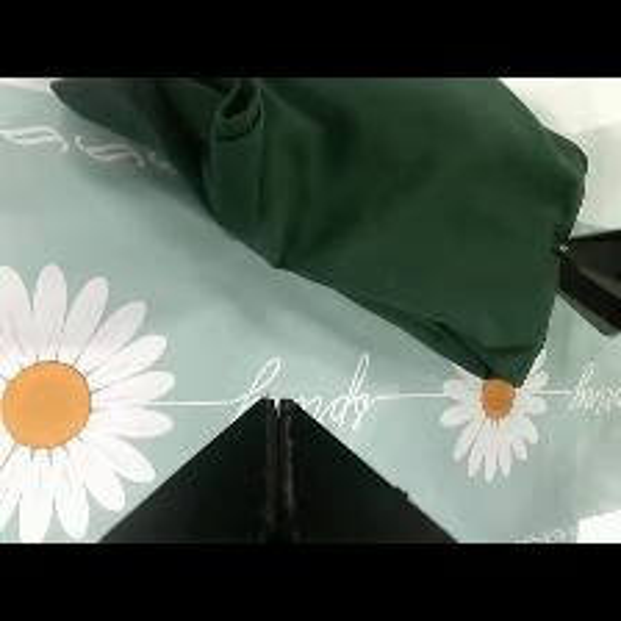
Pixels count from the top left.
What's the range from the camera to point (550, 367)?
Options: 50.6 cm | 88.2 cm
50.6 cm

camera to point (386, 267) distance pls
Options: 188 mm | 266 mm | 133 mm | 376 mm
376 mm

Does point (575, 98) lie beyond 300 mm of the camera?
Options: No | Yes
Yes

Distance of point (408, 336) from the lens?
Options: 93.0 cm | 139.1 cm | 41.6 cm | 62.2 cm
41.6 cm

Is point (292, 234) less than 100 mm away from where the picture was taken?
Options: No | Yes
No

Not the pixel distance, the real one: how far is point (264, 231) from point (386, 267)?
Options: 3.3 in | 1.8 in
3.3 in

